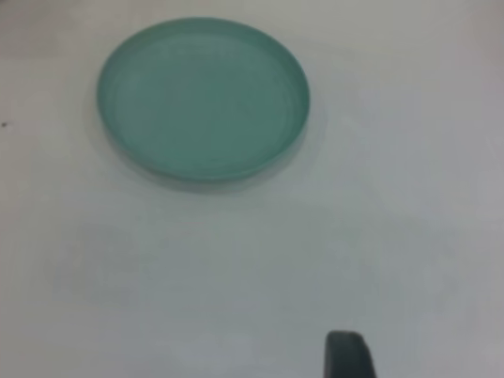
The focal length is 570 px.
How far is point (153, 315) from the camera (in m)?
0.455
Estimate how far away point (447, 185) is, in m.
0.539
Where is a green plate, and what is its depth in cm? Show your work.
Position in the image: (204, 99)
Edge pixels: (97, 99), (310, 99)
Apparent span = 310 - 97 = 213 px
Physical span: about 20.6 cm
Depth = focal length * physical span / apparent span = 570 * 20.6 / 213 = 55.1 cm
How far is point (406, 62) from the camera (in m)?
0.620
